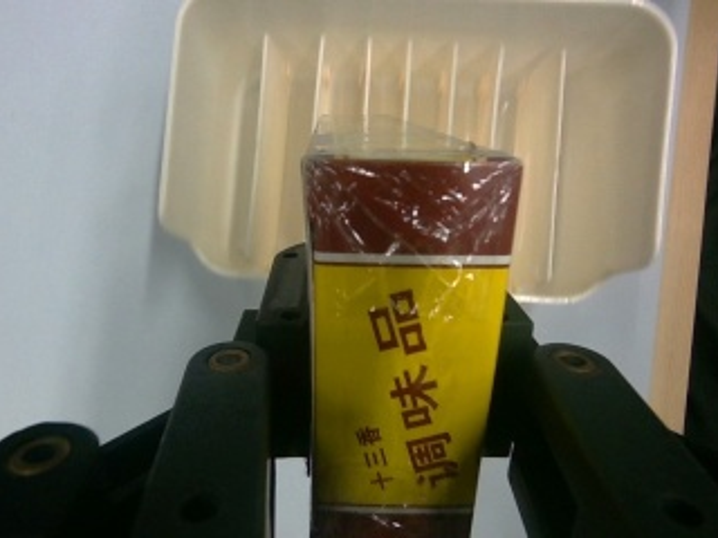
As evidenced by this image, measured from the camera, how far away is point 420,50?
0.27 meters

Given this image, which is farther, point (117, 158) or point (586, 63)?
point (117, 158)

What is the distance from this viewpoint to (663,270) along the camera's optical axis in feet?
1.05

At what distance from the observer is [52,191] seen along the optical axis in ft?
1.05

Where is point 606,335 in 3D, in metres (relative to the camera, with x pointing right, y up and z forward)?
(0.156, -0.042, 0.318)

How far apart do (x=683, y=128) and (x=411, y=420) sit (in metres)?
0.34

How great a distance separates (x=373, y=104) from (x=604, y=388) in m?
0.26

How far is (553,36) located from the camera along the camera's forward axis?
25.6 centimetres

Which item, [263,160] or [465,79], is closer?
[263,160]

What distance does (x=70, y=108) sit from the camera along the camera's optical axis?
12.69 inches

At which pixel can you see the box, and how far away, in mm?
(409, 337), 70 mm

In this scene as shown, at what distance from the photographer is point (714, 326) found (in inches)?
13.39

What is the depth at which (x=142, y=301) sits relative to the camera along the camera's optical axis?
0.32 m

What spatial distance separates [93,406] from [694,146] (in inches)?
16.84

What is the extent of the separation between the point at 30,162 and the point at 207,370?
1.101ft

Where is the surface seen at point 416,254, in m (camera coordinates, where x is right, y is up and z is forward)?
(0.008, 0.002, 0.067)

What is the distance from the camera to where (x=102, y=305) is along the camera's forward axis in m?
0.32

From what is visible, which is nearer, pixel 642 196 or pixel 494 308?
pixel 494 308
